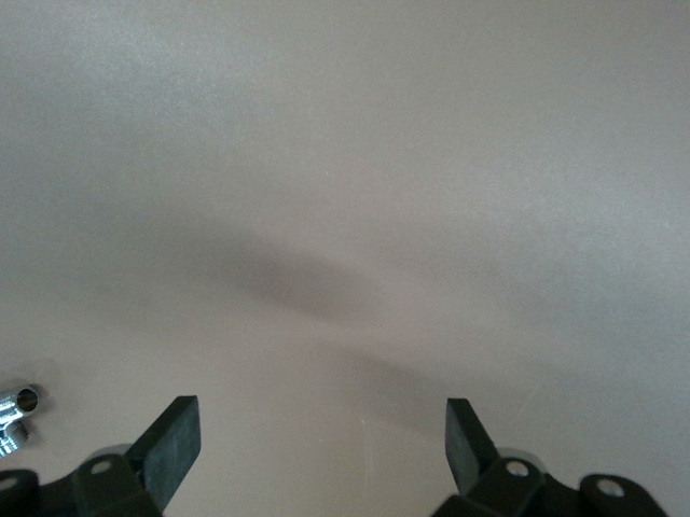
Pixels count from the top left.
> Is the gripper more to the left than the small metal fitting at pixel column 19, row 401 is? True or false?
False
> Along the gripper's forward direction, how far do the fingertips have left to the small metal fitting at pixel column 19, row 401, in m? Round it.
About 0.09 m
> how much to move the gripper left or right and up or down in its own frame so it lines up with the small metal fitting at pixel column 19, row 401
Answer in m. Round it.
Left 0.19 m / down 0.03 m
